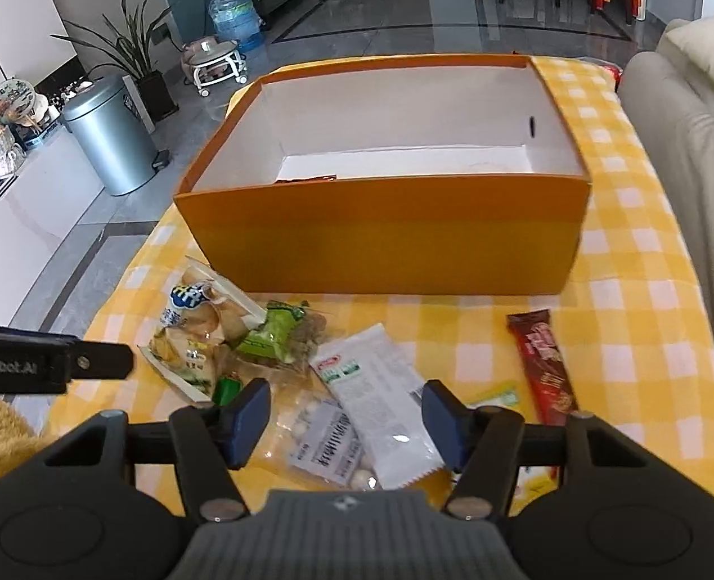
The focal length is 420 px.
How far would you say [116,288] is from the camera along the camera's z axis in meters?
0.406

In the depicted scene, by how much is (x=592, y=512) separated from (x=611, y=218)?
1.237ft

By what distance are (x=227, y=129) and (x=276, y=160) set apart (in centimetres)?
11.2

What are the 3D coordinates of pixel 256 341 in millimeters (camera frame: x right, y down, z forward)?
(-70, 36, 287)

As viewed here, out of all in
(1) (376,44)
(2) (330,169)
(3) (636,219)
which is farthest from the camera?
(1) (376,44)

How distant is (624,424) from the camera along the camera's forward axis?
0.234 m

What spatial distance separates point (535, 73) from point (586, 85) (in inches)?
11.02

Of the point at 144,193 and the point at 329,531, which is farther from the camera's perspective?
the point at 144,193

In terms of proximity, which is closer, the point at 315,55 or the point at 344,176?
the point at 344,176

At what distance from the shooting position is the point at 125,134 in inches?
47.34

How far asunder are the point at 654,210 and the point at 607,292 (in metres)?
0.133

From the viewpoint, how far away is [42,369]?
116 mm

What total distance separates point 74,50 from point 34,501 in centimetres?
204.5

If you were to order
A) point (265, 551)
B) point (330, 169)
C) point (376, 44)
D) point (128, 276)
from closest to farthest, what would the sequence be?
point (265, 551) < point (128, 276) < point (330, 169) < point (376, 44)

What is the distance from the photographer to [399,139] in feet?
1.495

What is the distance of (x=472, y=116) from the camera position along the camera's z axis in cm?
41.6

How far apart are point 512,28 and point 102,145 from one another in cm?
200.3

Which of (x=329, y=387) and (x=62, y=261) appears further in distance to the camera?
(x=62, y=261)

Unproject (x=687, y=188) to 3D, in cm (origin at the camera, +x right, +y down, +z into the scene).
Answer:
(51.1, -15.5, 48.9)

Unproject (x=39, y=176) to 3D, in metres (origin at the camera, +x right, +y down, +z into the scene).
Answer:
(-1.088, -0.389, 1.109)

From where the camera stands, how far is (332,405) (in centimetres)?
27.4

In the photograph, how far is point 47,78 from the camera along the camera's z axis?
4.019 ft

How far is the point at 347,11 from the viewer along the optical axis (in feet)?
7.812
